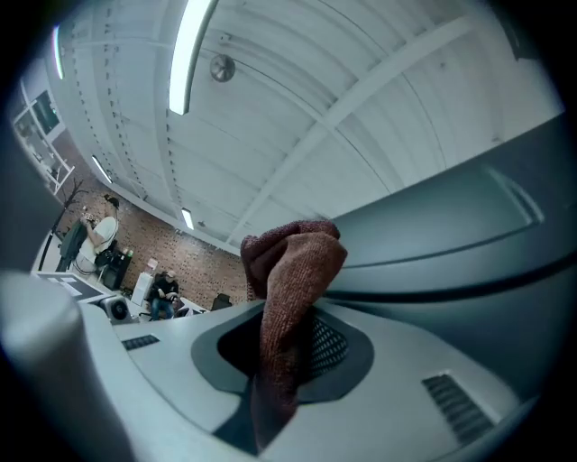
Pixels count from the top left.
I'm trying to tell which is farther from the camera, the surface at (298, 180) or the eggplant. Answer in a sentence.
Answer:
I don't see an eggplant.
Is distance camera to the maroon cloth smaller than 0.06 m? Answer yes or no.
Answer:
no
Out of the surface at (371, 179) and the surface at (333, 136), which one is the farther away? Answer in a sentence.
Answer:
Comparing the surface at (371, 179) with the surface at (333, 136), the object at greater depth is the surface at (371, 179).
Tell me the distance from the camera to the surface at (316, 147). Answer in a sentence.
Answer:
In camera coordinates, the surface at (316, 147) has a depth of 1.226 m.
